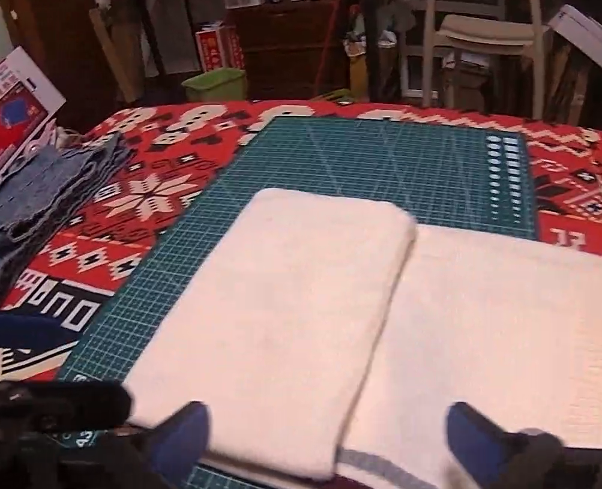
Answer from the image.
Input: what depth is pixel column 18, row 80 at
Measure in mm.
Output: 1396 mm.
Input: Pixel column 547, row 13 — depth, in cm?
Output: 127.6 cm.
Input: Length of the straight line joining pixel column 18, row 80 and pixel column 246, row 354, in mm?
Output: 1737 mm.
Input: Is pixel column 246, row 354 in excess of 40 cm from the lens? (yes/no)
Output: No.
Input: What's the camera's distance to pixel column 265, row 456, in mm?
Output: 185 mm.
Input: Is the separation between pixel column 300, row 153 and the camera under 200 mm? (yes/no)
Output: No.
